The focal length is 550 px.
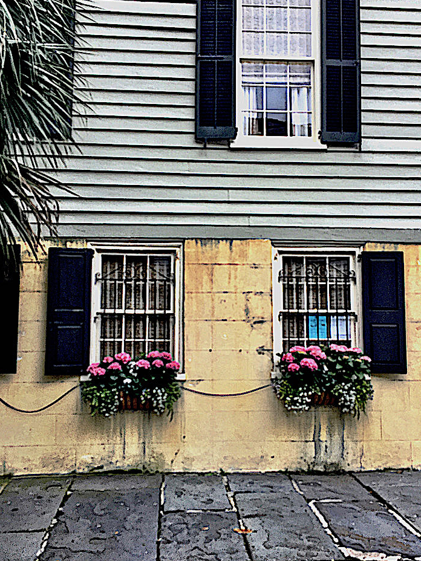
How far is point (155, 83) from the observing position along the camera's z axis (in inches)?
242

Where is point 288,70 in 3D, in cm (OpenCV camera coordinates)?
(90, -245, 642)

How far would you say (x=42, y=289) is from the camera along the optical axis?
19.3ft

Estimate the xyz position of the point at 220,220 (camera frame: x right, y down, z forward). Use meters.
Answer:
(0.11, -0.66, 6.07)

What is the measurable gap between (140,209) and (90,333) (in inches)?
56.6

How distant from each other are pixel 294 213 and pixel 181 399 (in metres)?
2.38

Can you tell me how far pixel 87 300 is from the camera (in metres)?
5.84

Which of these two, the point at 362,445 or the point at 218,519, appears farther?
the point at 362,445

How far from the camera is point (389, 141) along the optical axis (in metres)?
6.23

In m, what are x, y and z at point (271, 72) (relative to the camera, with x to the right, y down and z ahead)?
(0.71, -2.42, 6.41)

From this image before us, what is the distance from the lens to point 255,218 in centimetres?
609

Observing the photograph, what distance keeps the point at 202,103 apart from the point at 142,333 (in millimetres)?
2639

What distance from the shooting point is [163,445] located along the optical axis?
580 centimetres

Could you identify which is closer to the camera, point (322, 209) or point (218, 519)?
point (218, 519)

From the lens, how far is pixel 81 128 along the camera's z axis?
6.05m

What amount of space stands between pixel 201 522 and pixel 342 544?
1145 mm

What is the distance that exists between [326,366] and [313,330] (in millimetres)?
483

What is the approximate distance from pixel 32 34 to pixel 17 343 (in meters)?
3.01

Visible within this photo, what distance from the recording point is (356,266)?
20.3 ft

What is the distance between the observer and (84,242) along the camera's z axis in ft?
19.6

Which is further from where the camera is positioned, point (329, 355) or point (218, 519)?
point (329, 355)
